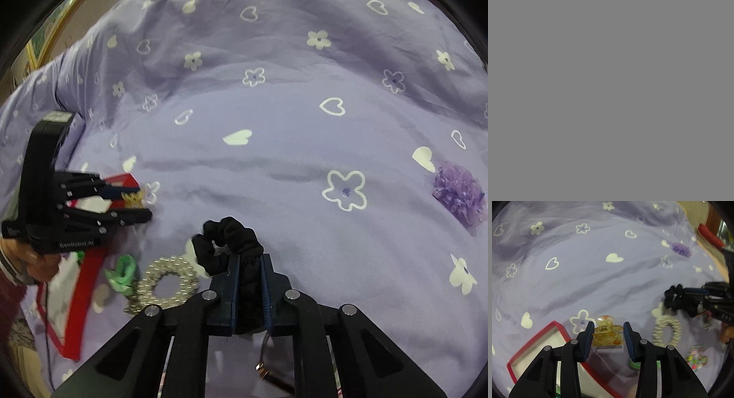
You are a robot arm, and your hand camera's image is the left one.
Input: Find the depth of pixel (106,182).
Output: Approx. 7.2 inches
Input: Q: distance between pixel (159,90) and the black scrunchie at (229,242)?
Output: Approx. 15.7 inches
Input: What's the distance to the black scrunchie at (229,242) from the camera position?
Output: Approx. 4.9 inches
Input: how far pixel (302,355) from pixel (106,182)
Output: Approx. 9.9 inches
Input: Pixel (240,86) and pixel (302,355): which is further from the camera?
Output: Pixel (240,86)
Input: hey which is further back, pixel (96,171) or pixel (212,121)
Output: Pixel (96,171)
